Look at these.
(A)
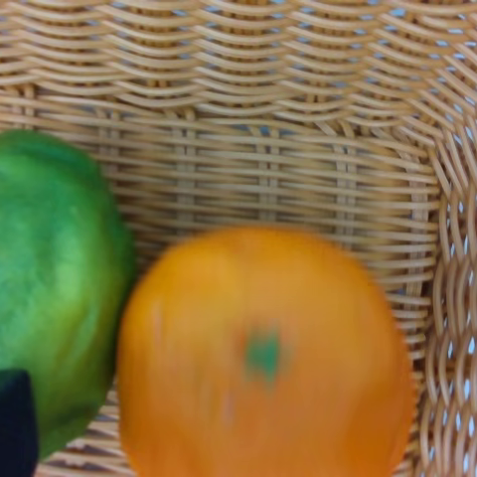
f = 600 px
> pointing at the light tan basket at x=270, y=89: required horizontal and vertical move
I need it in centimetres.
right 0.5; up 4.7
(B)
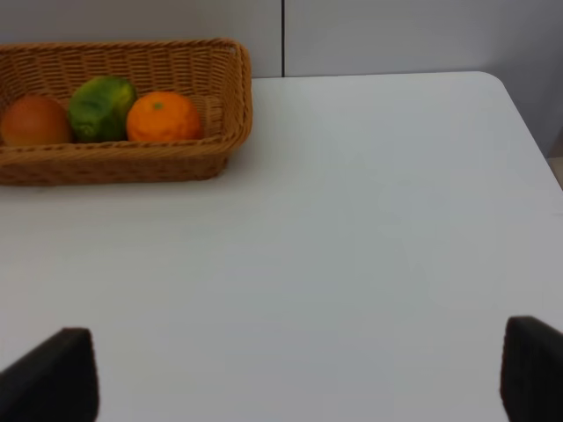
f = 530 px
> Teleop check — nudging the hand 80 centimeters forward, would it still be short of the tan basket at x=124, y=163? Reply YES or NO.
NO
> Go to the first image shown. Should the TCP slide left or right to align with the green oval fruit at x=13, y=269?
left
